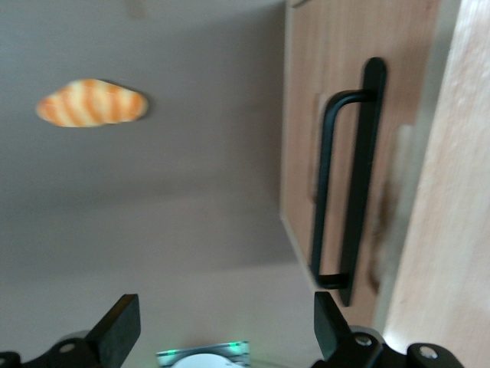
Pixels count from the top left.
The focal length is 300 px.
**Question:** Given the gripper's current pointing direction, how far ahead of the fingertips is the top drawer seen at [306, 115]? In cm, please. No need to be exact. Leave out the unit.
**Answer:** 21

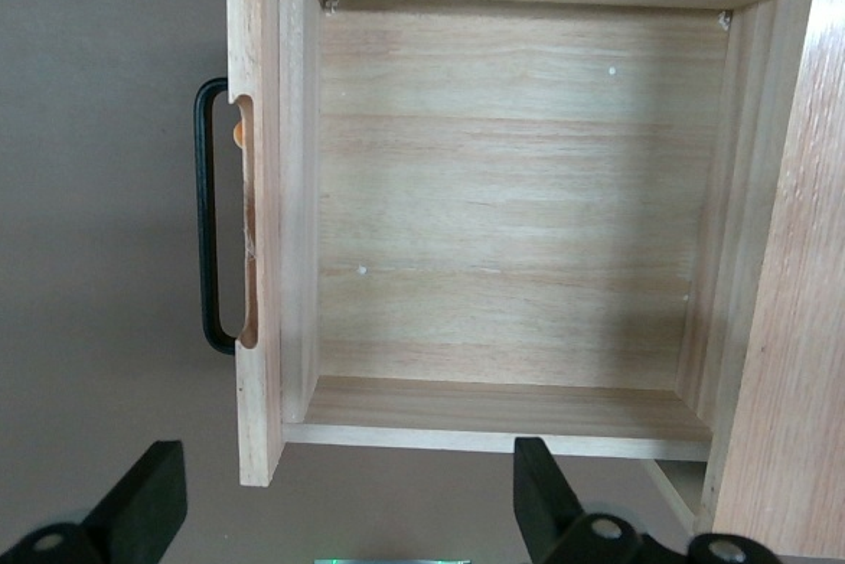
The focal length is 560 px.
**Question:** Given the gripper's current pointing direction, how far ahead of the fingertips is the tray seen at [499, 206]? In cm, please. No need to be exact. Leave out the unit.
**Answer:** 22

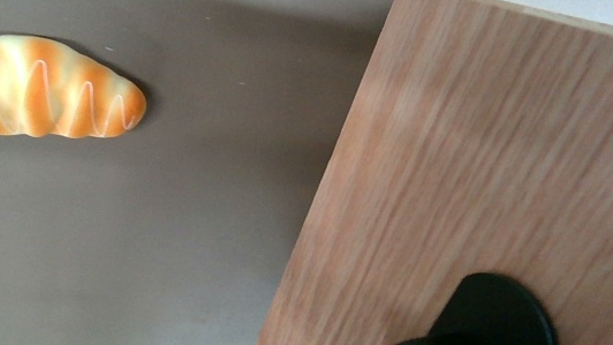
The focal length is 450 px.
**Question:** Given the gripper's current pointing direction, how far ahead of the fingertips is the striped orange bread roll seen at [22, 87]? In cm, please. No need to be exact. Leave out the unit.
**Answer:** 11

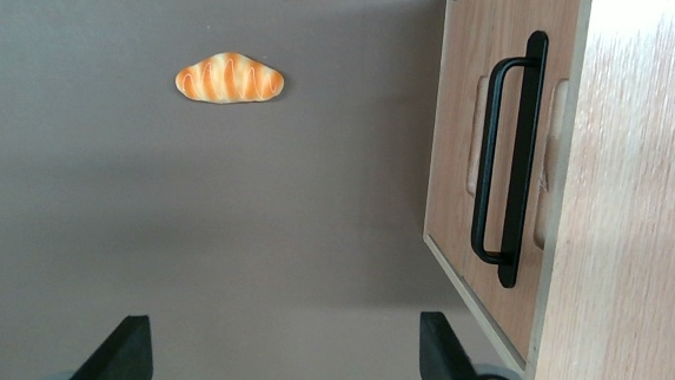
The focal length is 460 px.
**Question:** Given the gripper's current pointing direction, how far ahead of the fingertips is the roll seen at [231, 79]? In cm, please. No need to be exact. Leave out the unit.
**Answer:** 43

